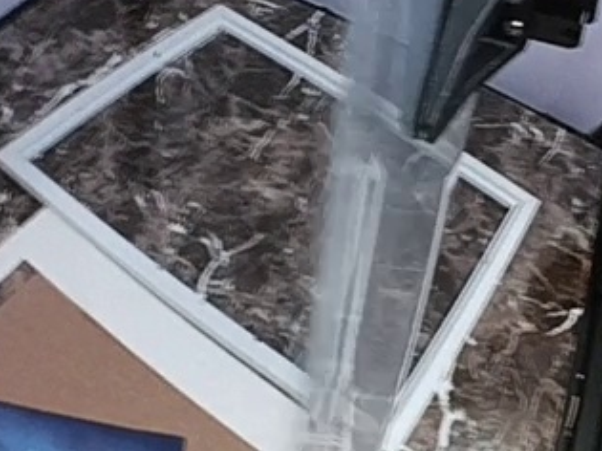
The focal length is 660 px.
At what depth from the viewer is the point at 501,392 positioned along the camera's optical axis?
0.537m

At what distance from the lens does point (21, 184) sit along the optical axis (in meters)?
0.563

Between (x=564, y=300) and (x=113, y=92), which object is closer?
(x=564, y=300)

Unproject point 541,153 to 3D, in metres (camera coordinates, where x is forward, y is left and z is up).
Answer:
(0.738, -0.284, 0.085)

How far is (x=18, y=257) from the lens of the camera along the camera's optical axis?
0.521m

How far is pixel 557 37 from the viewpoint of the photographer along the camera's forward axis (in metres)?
0.249

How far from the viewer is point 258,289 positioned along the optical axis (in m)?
0.555

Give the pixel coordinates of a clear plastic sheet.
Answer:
[371,237]

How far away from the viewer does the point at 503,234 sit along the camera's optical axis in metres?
0.644

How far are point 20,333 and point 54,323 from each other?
2.9cm

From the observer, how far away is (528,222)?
0.662m

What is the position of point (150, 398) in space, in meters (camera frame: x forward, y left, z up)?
(0.476, 0.115, -0.130)

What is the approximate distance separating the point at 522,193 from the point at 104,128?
1.448 feet

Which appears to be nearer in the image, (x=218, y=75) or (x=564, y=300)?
(x=564, y=300)

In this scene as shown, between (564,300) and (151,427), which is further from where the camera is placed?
(564,300)

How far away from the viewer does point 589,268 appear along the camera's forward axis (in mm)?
645

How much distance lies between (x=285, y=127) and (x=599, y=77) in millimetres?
432

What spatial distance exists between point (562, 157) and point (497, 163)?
101 millimetres
